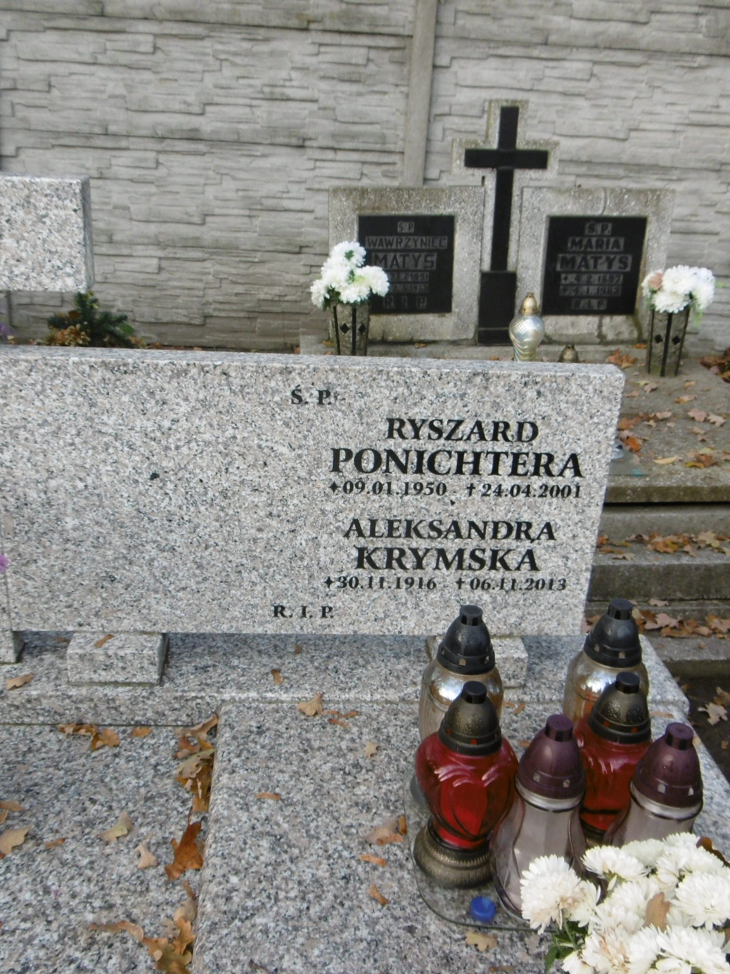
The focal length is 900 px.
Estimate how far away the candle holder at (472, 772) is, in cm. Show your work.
Endpoints: (468, 682), (465, 888)
Physical size ≈ 26.0 cm
Size in the image = √((468 − 465)² + (888 − 682)²) = 206 px
Depth = focal length × physical size / size in the image = 900 × 26.0 / 206 = 113.6 cm
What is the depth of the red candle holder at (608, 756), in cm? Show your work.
Endpoints: (605, 688), (604, 835)
Physical size ≈ 22.2 cm
Size in the image = √((605 − 604)² + (835 − 688)²) = 147 px
Depth = focal length × physical size / size in the image = 900 × 22.2 / 147 = 135.9 cm
